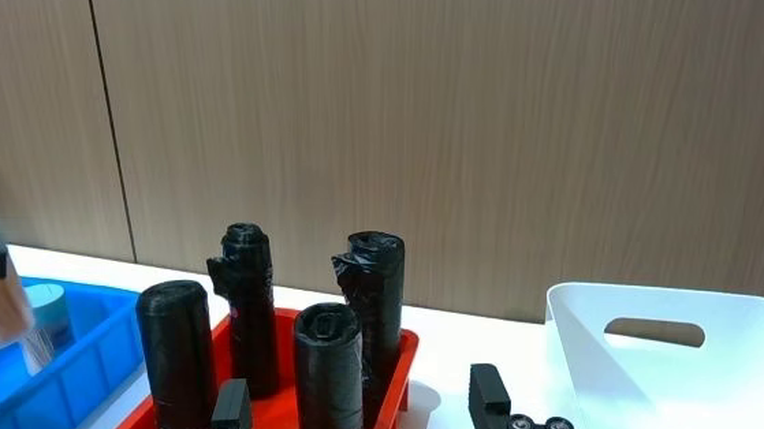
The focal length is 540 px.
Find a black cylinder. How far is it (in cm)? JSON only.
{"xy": [327, 328], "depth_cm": 31.5}
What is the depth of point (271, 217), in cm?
67.4
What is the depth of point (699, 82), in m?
0.482
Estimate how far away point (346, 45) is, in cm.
57.0
